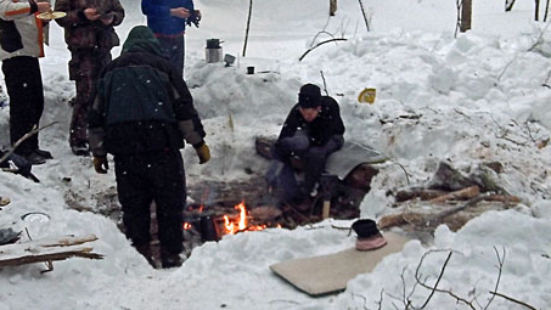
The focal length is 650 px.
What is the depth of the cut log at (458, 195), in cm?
498.0
